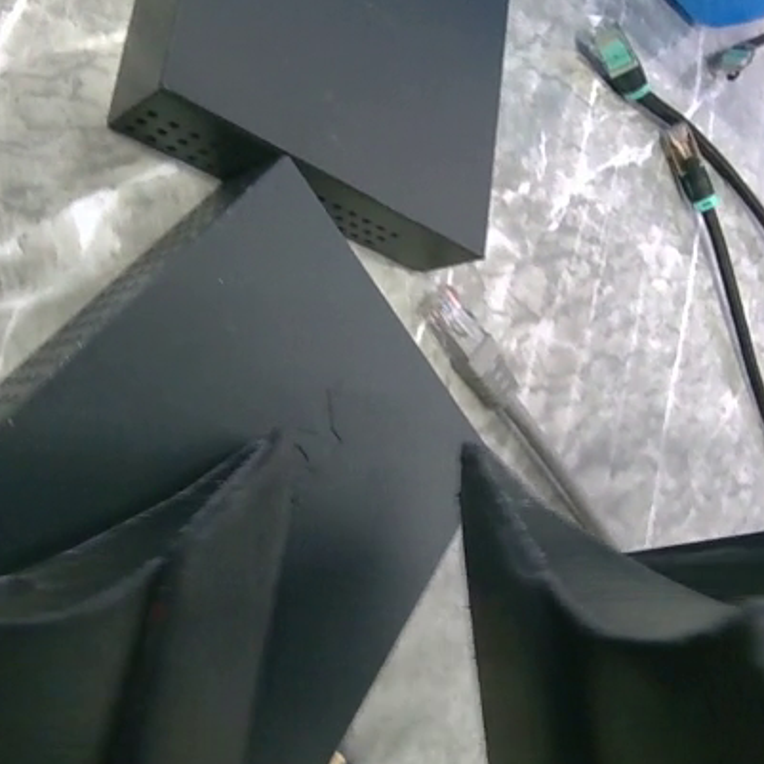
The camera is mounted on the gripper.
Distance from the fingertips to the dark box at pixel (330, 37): 0.097 m.
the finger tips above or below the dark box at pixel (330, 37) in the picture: Below.
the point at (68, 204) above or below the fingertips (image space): Above.
